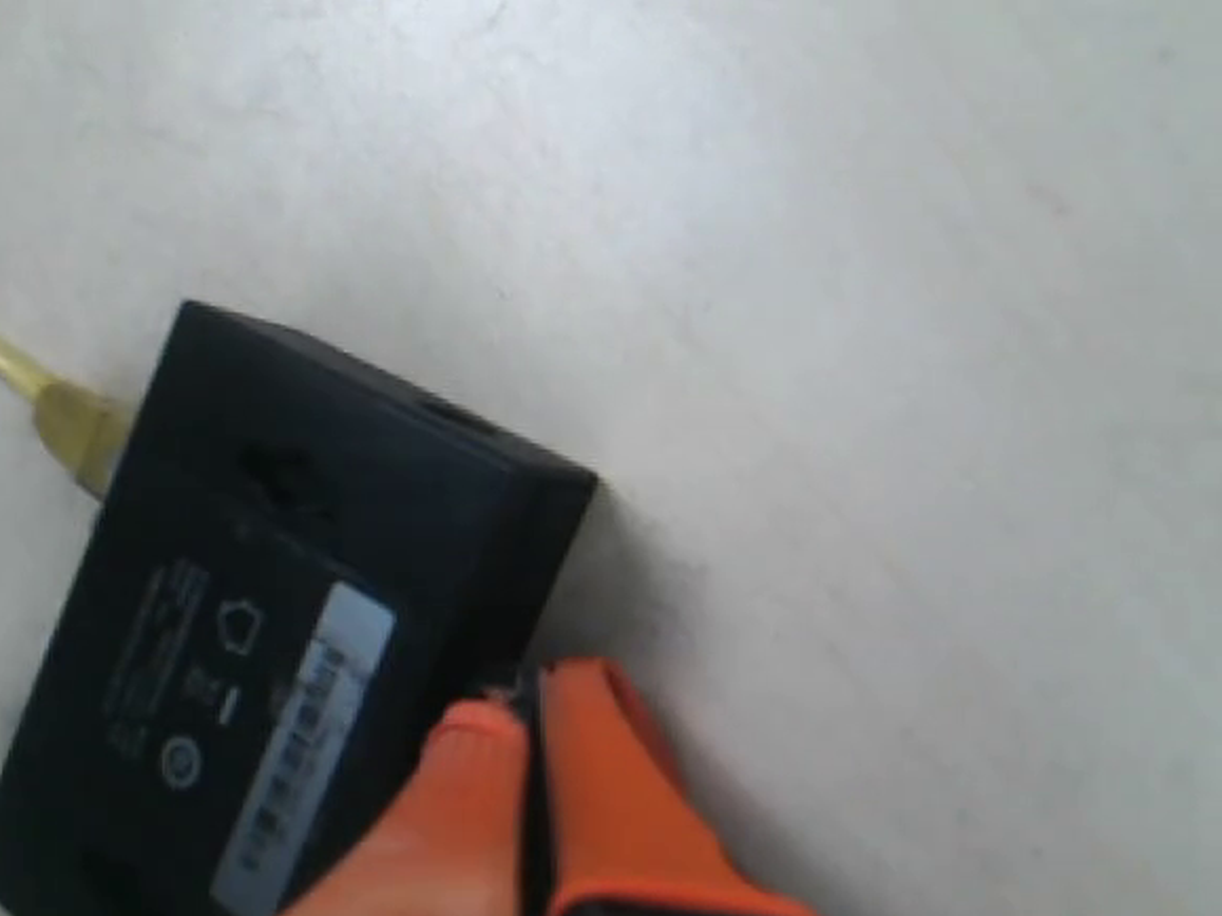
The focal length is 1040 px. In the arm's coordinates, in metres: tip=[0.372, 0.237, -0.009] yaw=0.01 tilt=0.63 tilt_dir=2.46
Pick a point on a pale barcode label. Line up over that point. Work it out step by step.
Pale barcode label: at (347, 646)
Spot straight below the gripper: (539, 742)
Offset right in the picture ≈ -0.008 m
Offset up in the picture ≈ 0.013 m
Picture right, in the arm's axes = (cos(yaw), sin(yaw)) = (cos(0.01), sin(0.01)) = (1.000, 0.010)
Picture up, in the arm's axes = (-sin(yaw), cos(yaw)) = (-0.010, 1.000)
Move = offset right · picture right + offset up · picture up = -0.008 · (1.000, 0.010) + 0.013 · (-0.010, 1.000) = (-0.008, 0.013) m
New position = tip + move = (0.372, 0.237) + (-0.008, 0.013) = (0.364, 0.250) m
Distance to move = √((-0.008)² + 0.013²) = 0.015 m
Lined up already (within 0.02 m)? 0.015 < 0.02, so yes
